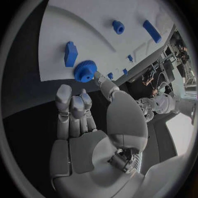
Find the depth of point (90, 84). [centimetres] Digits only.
25.4
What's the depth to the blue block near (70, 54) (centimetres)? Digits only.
5.4
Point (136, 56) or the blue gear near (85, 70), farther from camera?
point (136, 56)
